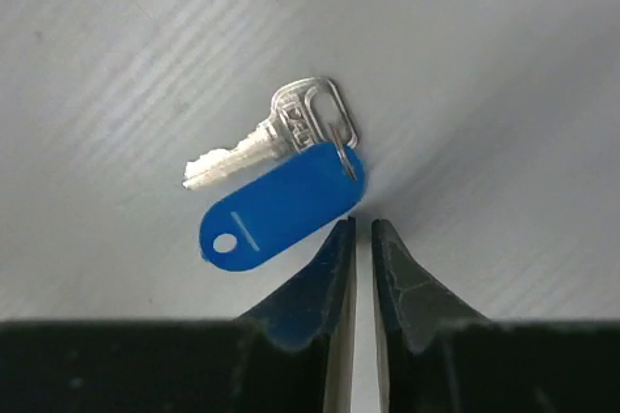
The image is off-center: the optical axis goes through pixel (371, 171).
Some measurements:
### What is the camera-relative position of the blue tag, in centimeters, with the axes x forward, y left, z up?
[13.9, 2.6, -1.1]

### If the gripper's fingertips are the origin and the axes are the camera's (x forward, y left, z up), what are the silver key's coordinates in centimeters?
[-0.5, 1.9, 3.0]

